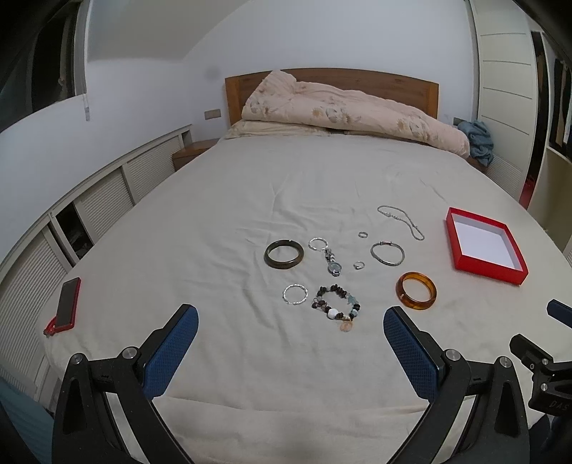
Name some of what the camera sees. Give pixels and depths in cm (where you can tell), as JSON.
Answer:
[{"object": "key ring", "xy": [330, 257]}, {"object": "dark bangle", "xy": [284, 253]}, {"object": "red case", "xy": [486, 245]}, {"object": "twisted silver ring bracelet", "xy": [295, 294]}, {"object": "beaded bracelet", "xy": [336, 303]}, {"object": "bed", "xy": [250, 199], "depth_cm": 59.9}]

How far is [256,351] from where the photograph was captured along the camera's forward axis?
263 millimetres

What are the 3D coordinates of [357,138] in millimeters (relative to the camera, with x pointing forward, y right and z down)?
(1174, 402, -608)

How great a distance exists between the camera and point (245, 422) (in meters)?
0.184

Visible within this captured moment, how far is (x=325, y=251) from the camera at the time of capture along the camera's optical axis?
41.2 centimetres

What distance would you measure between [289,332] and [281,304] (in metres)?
0.051

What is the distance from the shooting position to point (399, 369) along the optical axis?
222 millimetres

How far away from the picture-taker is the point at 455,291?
305 mm

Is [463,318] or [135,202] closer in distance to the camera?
[463,318]

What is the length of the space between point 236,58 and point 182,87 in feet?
1.765

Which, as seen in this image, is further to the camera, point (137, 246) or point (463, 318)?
point (137, 246)

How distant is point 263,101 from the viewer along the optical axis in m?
1.257

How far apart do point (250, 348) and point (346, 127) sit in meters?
1.318

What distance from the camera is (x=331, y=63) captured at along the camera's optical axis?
125.3cm

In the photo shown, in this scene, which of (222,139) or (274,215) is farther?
(222,139)

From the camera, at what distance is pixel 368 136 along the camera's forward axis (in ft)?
3.945

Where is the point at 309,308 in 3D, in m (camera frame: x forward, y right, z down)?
(0.315, 0.029, 0.102)

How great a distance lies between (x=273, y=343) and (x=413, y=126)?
4.571 feet
